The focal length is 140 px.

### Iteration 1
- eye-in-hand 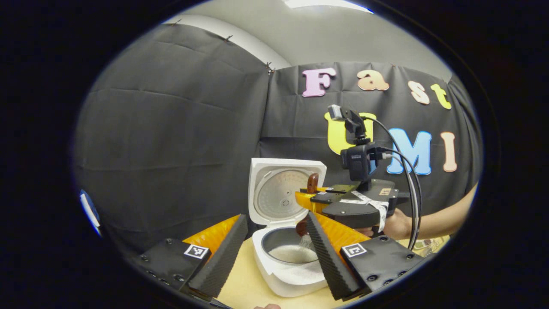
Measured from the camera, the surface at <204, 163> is 0.74 m away.
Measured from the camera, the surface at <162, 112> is 0.50 m away.
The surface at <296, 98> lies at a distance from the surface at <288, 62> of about 2.30 m.
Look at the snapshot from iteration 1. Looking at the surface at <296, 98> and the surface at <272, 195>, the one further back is the surface at <296, 98>.

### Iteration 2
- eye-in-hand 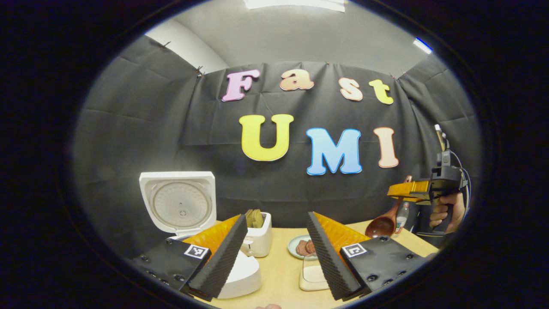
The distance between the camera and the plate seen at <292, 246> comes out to 0.52 m.
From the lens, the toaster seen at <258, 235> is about 0.44 m away.
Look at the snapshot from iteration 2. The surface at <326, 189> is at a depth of 0.79 m.
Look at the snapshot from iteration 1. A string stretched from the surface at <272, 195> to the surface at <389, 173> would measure 0.76 m.
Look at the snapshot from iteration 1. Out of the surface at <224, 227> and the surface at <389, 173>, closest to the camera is the surface at <224, 227>.
